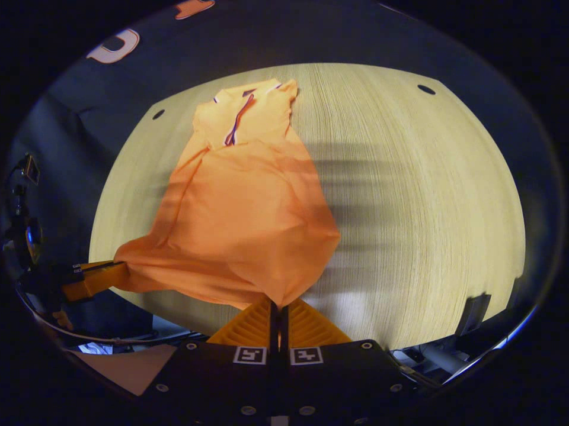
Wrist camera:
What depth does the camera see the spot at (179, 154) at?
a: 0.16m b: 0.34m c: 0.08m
b
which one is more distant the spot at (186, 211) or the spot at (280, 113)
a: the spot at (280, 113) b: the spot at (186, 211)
a
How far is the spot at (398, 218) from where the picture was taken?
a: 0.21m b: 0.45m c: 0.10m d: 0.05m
a
